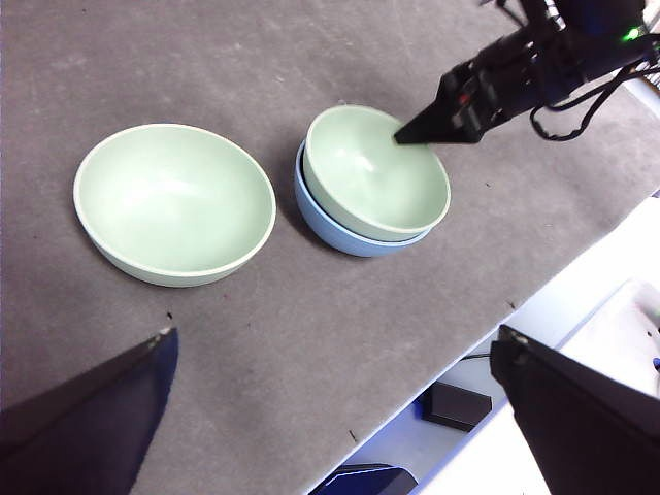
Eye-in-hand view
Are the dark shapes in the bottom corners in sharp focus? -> No, they look blurry compared with the middle of the photo.
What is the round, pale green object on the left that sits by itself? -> An empty bowl
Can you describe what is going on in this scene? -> Two pale green bowls and a blue one are on a grey surface, with the smaller green bowl resting inside the blue one. A black robotic gripper reaches in from the upper right and touches the rim of the smaller green bowl. Dark gripper fingers show at the bottom corners, and some dark items are visible beyond the edge of the surface.
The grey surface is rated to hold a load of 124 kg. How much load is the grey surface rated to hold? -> The grey surface is rated to hold 124 kg.
dist the spot at pixel (175, 158) to the blue bowl at (330, 227), in metres? Reply in plain English. -> Estimated: 0.14 metres.
